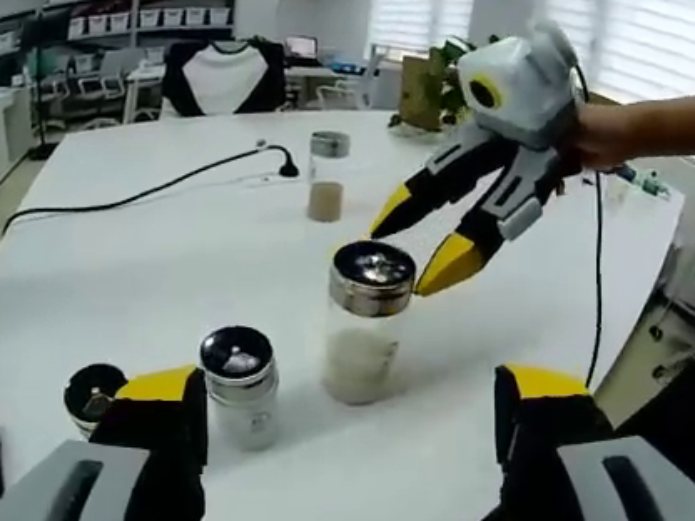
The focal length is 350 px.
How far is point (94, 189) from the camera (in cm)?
50.7
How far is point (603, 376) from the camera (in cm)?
27.1
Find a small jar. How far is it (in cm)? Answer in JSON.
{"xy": [370, 286], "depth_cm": 19.7}
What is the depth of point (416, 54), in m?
3.370
